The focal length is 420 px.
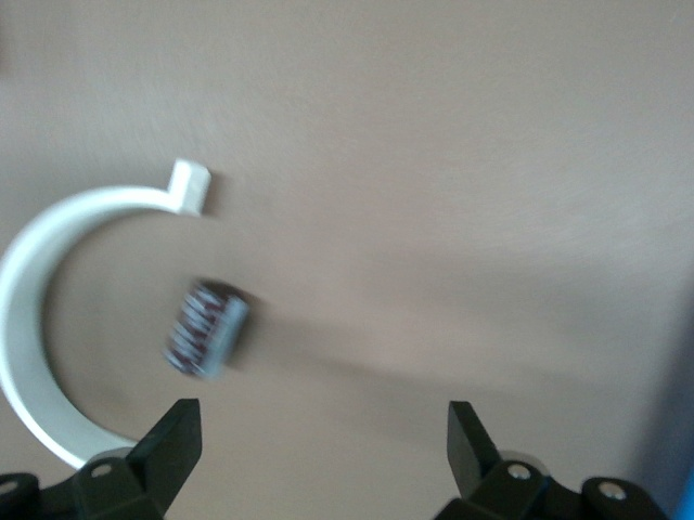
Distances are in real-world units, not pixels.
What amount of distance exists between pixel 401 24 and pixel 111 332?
9.39 inches

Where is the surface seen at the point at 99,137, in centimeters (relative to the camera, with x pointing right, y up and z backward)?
(-14.0, 7.1, -23.3)

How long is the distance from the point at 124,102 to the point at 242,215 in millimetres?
89

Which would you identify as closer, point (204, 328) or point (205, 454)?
point (204, 328)

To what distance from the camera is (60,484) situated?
0.11 meters

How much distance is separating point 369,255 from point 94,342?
172 millimetres

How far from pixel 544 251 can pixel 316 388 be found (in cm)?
15.2

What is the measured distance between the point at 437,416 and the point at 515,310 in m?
0.08

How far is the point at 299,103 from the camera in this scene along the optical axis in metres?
0.23

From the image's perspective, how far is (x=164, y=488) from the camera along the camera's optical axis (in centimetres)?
12.1

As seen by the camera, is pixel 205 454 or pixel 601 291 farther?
pixel 205 454

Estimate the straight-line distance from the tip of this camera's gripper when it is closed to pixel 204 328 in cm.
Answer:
8.7

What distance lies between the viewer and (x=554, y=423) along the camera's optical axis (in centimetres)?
24.5

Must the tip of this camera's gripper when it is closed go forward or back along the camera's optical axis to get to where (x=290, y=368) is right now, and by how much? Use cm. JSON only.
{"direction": "forward", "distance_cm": 8.2}

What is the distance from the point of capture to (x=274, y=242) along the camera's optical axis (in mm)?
237

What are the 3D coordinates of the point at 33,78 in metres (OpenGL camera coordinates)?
(-0.175, 0.103, -0.230)

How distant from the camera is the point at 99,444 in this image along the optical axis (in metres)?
0.24

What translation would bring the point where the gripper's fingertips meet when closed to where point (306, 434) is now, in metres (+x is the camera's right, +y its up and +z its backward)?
(-0.016, -0.040, -0.087)

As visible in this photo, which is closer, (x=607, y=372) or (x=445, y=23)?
(x=445, y=23)

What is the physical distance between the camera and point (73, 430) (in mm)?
243

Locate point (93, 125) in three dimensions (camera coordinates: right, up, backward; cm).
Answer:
(-14.3, 7.8, -23.2)

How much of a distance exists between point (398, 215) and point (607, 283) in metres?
0.12

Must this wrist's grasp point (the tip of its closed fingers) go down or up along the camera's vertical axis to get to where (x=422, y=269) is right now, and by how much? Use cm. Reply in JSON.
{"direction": "up", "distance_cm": 6.0}

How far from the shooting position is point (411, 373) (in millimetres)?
244

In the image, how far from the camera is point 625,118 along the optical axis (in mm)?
221
